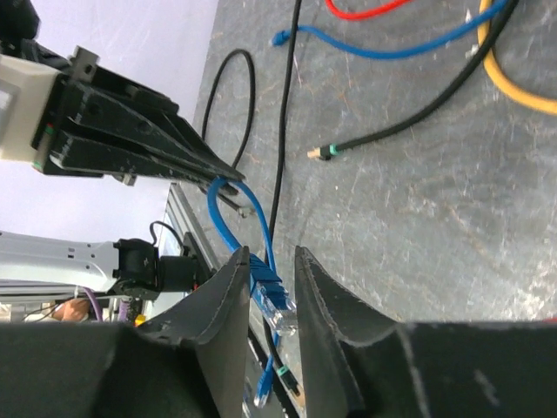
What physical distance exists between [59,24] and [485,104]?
0.734 metres

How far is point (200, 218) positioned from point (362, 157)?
42.9 cm

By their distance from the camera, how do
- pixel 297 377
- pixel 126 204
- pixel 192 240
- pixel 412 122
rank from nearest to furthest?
pixel 412 122 → pixel 297 377 → pixel 192 240 → pixel 126 204

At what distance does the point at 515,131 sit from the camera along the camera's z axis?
0.699 feet

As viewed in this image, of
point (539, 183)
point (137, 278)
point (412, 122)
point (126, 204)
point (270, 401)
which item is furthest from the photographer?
point (126, 204)

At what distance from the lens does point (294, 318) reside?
0.484ft

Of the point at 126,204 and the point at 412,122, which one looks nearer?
the point at 412,122

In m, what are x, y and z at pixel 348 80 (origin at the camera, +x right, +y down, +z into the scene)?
(0.065, -0.119, 0.348)

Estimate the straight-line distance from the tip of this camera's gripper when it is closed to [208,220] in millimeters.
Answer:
515

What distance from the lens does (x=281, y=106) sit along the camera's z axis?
44.1 cm

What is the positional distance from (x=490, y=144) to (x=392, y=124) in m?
0.085

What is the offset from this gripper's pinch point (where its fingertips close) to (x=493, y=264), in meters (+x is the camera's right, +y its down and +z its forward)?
(0.127, 0.014, 0.068)

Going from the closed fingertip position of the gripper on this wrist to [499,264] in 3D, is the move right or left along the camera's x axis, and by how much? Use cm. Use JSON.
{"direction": "right", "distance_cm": 12.9}

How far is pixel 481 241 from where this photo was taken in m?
0.225

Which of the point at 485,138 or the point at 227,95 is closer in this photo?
the point at 485,138

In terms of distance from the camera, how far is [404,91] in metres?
0.288

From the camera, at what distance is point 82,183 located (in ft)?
2.648

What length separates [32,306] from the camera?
0.769 metres

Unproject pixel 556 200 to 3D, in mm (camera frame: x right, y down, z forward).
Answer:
(143, -4, 192)

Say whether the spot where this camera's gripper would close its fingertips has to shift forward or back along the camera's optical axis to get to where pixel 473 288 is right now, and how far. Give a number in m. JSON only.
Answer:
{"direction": "forward", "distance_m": 0.077}

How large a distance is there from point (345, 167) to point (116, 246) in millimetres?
392

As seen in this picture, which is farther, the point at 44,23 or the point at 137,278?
the point at 44,23

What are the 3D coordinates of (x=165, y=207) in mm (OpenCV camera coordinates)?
(-275, -3, 916)

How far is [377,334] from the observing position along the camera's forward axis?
0.068 metres

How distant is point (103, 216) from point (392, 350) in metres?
0.918

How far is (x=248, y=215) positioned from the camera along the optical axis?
503mm

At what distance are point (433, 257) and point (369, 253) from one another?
61 mm
